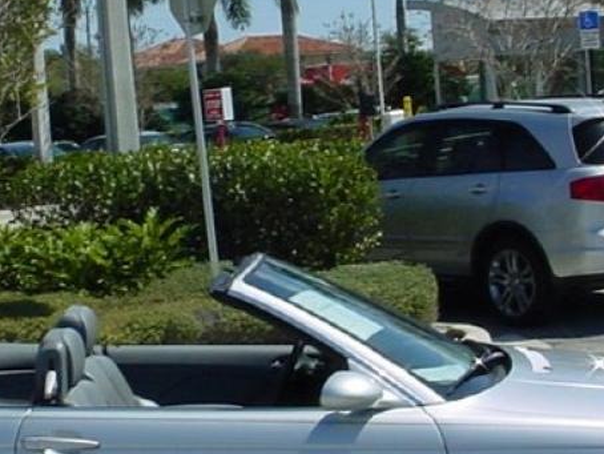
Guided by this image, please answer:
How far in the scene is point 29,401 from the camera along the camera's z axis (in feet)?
17.3

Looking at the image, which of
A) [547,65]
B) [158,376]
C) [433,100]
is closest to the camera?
[158,376]

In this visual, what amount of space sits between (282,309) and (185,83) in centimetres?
5501

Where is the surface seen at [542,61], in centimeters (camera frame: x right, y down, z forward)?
(483, -333, 3087)

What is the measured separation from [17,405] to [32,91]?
9.60 meters

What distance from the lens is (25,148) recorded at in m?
41.4

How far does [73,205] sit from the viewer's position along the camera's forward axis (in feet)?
43.1

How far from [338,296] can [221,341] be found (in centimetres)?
421

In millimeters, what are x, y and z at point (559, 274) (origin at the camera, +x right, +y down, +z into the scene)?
(1999, 374, 11913)

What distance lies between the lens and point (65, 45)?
1947 inches

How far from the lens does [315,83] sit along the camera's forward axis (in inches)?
2377

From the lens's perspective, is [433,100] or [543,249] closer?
[543,249]

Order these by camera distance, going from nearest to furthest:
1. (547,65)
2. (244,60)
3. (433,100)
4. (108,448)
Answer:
(108,448) < (547,65) < (433,100) < (244,60)

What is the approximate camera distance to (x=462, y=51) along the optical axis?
35771 mm

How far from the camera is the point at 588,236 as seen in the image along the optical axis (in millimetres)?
11748

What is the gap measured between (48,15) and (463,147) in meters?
4.16

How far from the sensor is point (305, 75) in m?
65.0

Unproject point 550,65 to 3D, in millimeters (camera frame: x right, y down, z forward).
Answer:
(5009, -3258, 31008)

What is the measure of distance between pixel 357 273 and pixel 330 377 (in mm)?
6307

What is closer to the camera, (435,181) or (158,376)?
(158,376)

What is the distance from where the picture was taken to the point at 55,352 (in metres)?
5.02

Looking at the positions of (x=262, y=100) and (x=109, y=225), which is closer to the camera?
(x=109, y=225)

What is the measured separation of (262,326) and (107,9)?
594cm
